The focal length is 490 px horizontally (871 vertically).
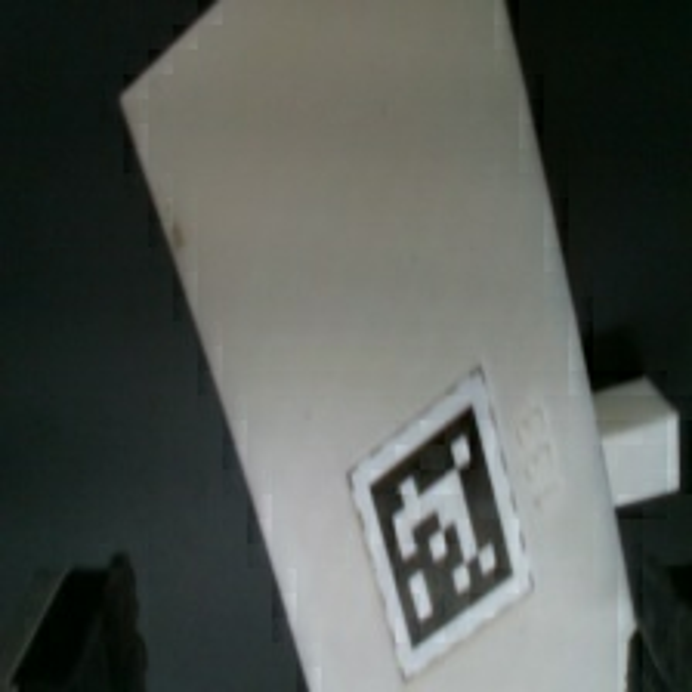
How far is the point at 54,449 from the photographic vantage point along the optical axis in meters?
0.28

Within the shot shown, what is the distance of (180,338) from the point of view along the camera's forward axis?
0.27 m

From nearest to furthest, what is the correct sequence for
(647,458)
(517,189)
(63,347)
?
(517,189) < (647,458) < (63,347)

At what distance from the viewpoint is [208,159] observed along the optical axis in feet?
0.26

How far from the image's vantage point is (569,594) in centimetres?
8.7

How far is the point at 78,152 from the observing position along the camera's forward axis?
0.25 m

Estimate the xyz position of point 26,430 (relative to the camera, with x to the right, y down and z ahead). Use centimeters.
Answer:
(-18.6, 2.9, 28.0)

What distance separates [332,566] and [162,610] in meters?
0.24

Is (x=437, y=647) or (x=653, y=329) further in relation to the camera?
(x=653, y=329)

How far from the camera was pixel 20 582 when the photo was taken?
29.7 cm

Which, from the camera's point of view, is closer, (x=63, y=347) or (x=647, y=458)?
(x=647, y=458)

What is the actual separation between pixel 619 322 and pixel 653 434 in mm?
38

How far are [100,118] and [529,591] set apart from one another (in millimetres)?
246

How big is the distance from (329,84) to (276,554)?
46mm

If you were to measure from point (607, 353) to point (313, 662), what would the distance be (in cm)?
21.7

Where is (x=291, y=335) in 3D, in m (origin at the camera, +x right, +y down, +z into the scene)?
(-0.010, -0.001, 0.082)

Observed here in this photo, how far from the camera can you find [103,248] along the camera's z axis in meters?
0.26

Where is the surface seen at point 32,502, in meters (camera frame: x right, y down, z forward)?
(-0.187, 0.053, 0.287)

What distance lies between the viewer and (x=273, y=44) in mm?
76

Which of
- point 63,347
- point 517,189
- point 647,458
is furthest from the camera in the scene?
point 63,347

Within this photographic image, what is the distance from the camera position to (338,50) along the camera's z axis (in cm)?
7.6

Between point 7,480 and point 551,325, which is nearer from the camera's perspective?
point 551,325
